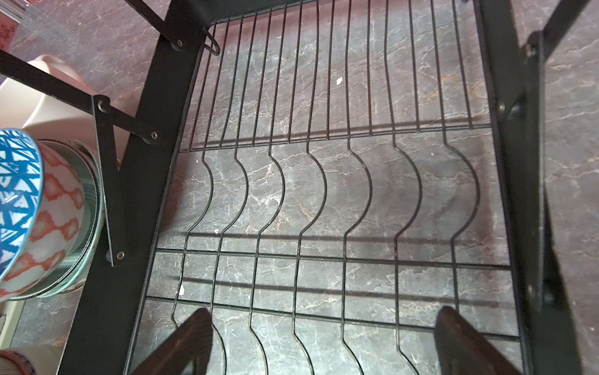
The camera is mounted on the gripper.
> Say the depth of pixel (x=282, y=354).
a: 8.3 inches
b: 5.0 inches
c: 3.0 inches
a
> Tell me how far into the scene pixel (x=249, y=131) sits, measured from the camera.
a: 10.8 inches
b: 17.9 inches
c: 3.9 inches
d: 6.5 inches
a
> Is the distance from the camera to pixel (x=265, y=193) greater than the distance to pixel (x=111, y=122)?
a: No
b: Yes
b
